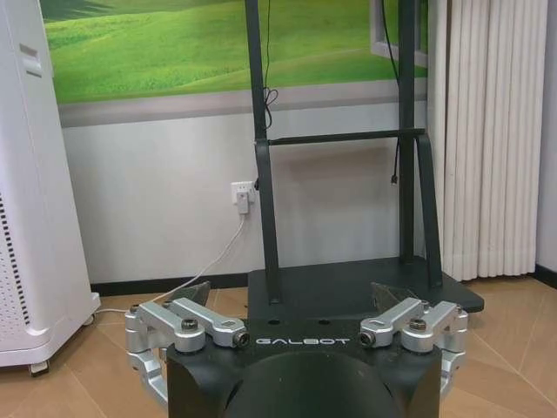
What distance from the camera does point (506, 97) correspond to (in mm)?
1148

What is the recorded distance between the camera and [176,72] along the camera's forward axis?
4.075 ft

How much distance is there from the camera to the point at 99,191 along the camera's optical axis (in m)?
1.321

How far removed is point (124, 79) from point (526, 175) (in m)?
1.492

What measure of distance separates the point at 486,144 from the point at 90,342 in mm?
1473

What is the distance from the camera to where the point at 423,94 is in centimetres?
127.9

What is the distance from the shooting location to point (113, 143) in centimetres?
128.6

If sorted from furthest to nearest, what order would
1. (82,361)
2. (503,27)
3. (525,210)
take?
(525,210) > (503,27) > (82,361)

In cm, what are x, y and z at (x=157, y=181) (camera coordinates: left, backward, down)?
(45.9, -132.0, -11.6)

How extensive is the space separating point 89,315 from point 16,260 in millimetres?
357

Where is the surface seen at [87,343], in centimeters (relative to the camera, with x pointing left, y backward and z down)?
(59.2, -106.5, 41.7)

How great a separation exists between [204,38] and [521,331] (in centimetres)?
139.3

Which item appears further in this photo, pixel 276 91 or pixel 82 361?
pixel 276 91

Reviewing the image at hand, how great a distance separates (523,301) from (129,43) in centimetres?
163.8

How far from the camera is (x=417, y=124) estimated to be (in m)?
1.297

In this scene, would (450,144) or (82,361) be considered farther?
(450,144)

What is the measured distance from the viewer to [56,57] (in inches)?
47.76

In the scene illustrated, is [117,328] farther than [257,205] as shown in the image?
No

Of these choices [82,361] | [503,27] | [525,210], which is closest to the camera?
[82,361]

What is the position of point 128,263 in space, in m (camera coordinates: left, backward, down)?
(0.599, -1.384, 0.212)

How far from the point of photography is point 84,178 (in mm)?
1309

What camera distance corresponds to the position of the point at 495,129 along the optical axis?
1167 mm

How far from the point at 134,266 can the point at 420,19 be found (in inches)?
56.67
